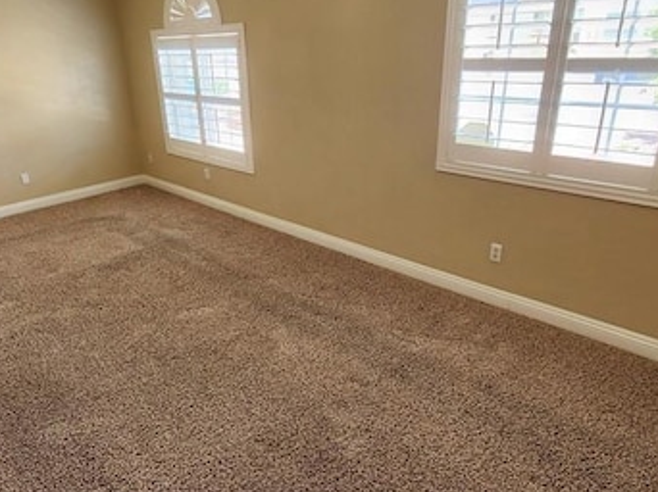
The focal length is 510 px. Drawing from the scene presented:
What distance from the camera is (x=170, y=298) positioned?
3.37m

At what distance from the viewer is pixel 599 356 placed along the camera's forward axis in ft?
9.22

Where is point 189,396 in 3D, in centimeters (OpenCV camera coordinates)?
(-70, 75, 243)

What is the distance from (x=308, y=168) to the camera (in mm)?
4129

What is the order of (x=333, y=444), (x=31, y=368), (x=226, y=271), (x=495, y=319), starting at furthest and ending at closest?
(x=226, y=271), (x=495, y=319), (x=31, y=368), (x=333, y=444)

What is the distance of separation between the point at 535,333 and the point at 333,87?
2.12 m

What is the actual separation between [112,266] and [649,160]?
351 centimetres

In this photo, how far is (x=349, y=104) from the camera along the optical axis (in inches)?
145

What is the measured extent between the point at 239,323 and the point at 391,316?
94 centimetres

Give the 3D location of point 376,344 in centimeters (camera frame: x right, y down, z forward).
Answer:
(25, 57, 289)

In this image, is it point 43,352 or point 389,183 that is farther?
point 389,183

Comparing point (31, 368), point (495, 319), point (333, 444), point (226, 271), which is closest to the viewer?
point (333, 444)

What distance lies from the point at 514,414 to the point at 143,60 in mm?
5030

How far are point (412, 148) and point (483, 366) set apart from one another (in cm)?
146

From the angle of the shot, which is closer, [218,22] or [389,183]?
[389,183]

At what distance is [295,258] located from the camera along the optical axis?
13.2 ft

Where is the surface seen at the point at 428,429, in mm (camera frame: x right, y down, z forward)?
(421, 814, 2262)

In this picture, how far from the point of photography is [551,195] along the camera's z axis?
2.89 meters

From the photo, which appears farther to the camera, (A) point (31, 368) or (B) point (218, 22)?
(B) point (218, 22)

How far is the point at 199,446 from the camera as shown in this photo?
6.97 feet

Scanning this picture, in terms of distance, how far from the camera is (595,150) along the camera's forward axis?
8.77ft

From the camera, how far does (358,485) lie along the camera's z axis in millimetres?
1965

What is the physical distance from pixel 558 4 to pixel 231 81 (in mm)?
2760
